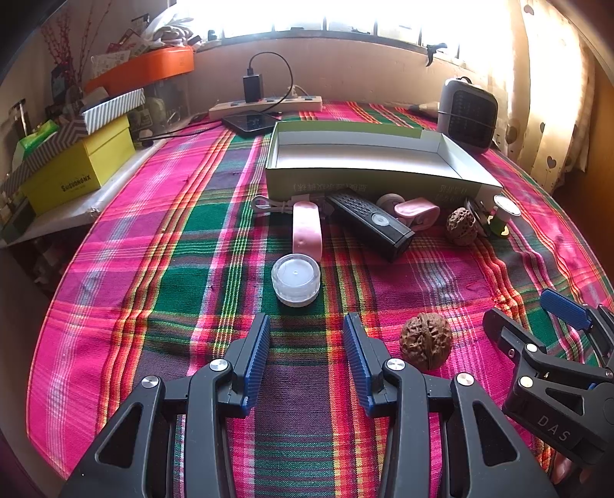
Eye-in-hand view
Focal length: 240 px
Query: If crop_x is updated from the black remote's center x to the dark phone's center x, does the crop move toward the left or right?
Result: Left
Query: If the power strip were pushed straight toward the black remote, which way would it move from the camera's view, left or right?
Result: Right
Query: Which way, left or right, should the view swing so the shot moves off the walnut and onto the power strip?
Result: Left
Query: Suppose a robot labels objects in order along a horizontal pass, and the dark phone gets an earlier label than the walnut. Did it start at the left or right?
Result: Left
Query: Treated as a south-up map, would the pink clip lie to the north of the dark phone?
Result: Yes
